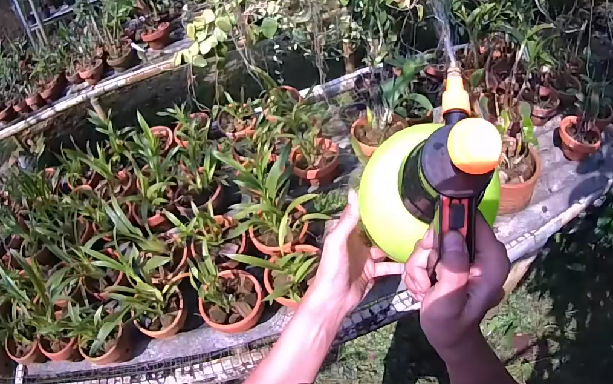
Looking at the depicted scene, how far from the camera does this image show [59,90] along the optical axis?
5.114ft

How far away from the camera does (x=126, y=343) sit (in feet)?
2.453

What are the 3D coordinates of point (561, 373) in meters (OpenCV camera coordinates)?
(0.992, 0.779, 1.109)

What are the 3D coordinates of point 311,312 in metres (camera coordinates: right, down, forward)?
(0.005, 0.134, 0.400)

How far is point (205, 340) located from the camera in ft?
2.630

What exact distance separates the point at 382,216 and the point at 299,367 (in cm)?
21.2

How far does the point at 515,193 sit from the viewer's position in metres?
0.820

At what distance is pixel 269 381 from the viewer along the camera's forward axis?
0.406 metres

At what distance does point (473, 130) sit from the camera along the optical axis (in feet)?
0.608

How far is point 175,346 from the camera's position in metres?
0.798

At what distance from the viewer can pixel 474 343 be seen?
0.255m

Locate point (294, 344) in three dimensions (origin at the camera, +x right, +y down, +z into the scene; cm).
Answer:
(-1.5, 17.6, 40.3)

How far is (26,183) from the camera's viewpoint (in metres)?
1.039

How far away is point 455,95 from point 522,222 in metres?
0.776
